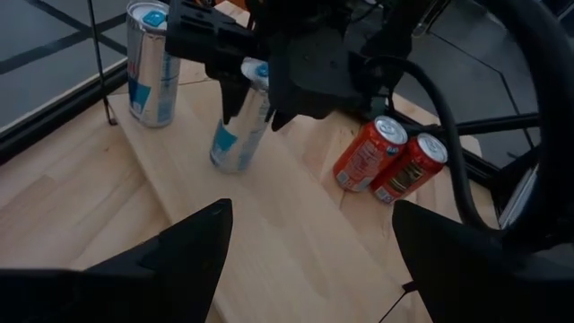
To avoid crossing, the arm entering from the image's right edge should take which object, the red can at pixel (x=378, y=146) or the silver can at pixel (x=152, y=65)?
the red can

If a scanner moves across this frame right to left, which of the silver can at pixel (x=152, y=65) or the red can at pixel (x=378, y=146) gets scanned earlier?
the red can

